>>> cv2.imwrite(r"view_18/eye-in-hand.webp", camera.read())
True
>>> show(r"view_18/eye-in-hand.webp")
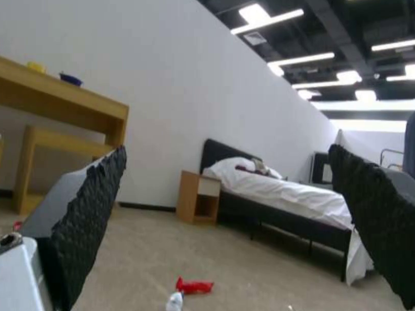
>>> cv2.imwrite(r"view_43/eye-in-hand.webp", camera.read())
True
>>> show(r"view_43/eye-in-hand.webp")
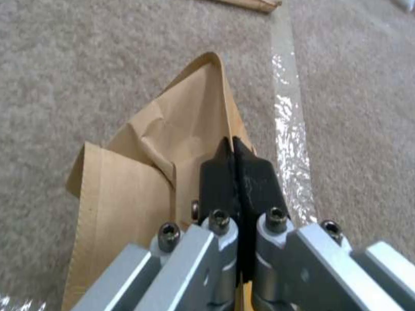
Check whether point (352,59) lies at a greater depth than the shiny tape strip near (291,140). yes
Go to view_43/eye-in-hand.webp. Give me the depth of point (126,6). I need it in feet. 0.9ft
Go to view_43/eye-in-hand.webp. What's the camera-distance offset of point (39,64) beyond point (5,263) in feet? 0.2ft
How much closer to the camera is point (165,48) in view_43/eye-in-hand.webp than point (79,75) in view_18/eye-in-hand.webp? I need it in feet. 6.7ft
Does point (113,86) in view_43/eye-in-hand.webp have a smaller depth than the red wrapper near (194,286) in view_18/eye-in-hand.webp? yes
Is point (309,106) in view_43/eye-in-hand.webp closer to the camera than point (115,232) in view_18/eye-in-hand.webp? yes
